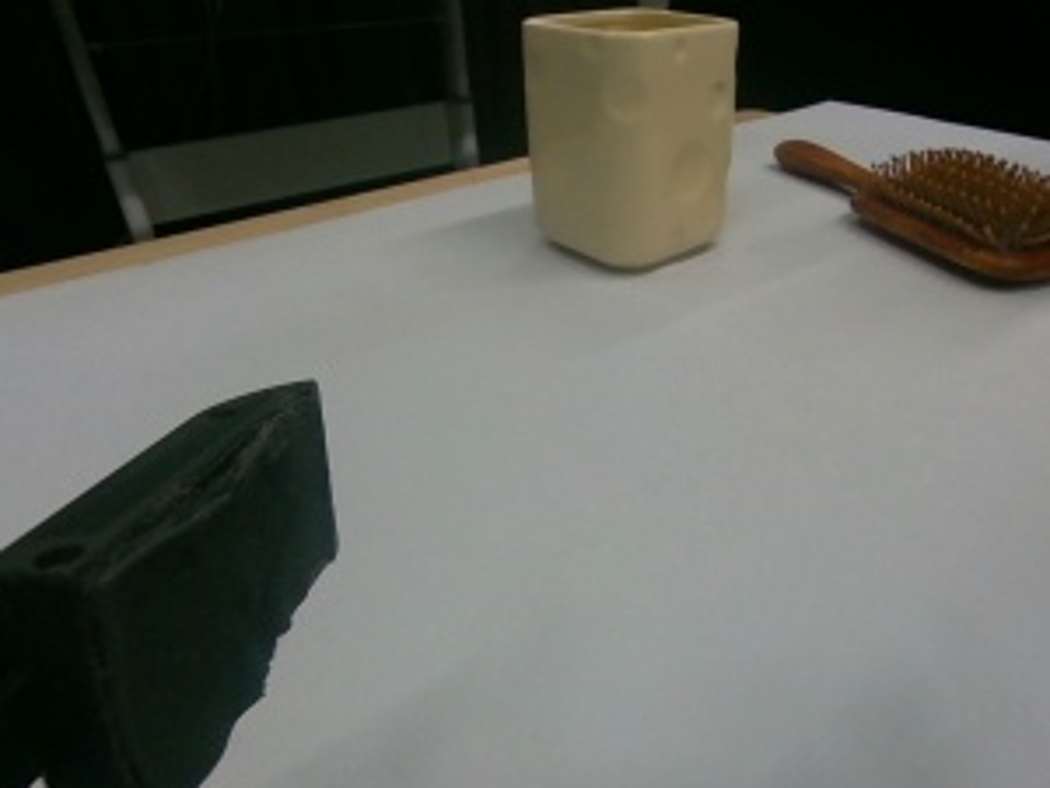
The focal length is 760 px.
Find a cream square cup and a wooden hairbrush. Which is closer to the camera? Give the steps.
Cream square cup: at (635, 131), depth ≈ 33.8 cm
Wooden hairbrush: at (964, 208), depth ≈ 38.3 cm
Compare the depths: 33.8 < 38.3
Answer: cream square cup
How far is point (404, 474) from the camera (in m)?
0.243
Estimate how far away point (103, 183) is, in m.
1.535
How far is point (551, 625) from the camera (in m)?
0.191
